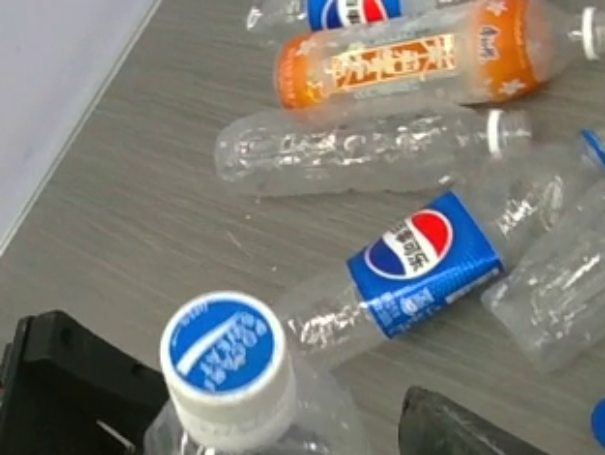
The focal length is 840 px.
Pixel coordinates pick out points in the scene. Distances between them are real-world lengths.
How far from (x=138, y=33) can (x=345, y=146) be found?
35.3 cm

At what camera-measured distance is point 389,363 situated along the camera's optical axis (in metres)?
0.53

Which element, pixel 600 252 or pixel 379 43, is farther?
pixel 379 43

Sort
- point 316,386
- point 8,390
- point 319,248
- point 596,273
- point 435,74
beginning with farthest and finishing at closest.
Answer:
1. point 319,248
2. point 435,74
3. point 596,273
4. point 8,390
5. point 316,386

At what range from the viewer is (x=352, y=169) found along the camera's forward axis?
56.4 centimetres

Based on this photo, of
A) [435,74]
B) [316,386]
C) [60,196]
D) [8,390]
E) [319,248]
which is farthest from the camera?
[60,196]

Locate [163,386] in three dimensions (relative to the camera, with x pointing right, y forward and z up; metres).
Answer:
(-0.052, 0.307, -0.059)

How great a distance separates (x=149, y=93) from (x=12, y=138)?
0.556 ft

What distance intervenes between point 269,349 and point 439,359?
0.35 meters

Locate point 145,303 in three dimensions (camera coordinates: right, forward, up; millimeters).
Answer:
(-124, 649, -59)

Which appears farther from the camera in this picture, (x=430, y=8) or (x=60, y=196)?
(x=60, y=196)

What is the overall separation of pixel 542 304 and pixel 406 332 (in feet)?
0.34

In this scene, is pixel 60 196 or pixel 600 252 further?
pixel 60 196

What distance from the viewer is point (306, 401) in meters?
0.21

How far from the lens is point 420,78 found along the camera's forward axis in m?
0.57

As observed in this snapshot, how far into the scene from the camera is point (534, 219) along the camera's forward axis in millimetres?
487

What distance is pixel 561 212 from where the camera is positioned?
48.3cm

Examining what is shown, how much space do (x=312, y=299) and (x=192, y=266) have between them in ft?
0.52

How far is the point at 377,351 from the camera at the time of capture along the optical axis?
539mm

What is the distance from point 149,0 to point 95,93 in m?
0.11

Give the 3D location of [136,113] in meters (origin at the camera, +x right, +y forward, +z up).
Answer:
(-0.153, 0.764, 0.104)

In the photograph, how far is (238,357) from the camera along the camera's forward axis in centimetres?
18.8

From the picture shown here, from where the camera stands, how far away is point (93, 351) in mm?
295
